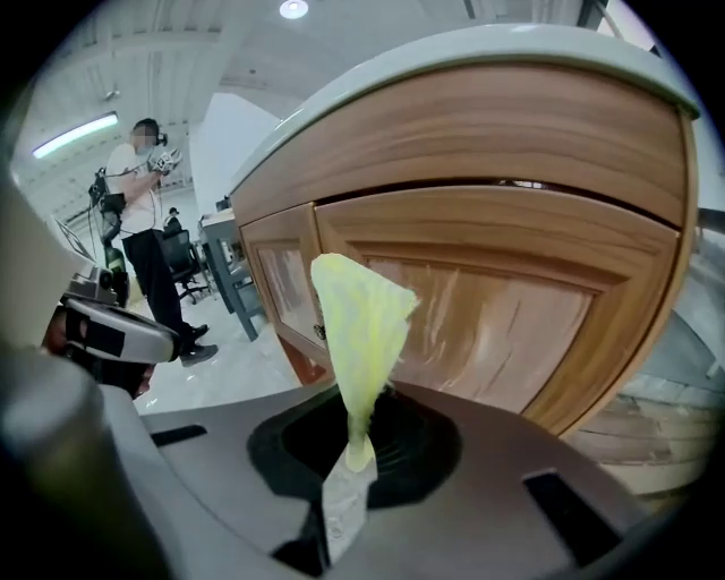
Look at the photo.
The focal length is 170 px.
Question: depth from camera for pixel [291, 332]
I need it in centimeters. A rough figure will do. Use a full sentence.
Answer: Looking through the camera, pixel [291, 332] is about 36 centimeters away.

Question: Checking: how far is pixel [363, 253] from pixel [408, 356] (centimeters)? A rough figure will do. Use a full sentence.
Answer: The segment joining pixel [363, 253] and pixel [408, 356] has a length of 11 centimeters.

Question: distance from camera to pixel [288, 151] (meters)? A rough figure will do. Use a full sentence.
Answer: In camera coordinates, pixel [288, 151] has a depth of 0.14 meters.

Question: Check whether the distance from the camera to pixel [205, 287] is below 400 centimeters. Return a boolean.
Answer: True

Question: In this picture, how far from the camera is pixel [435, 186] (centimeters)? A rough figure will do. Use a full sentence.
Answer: Pixel [435, 186] lies at roughly 9 centimeters from the camera.

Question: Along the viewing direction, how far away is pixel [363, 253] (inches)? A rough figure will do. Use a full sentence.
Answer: The depth of pixel [363, 253] is 6 inches.

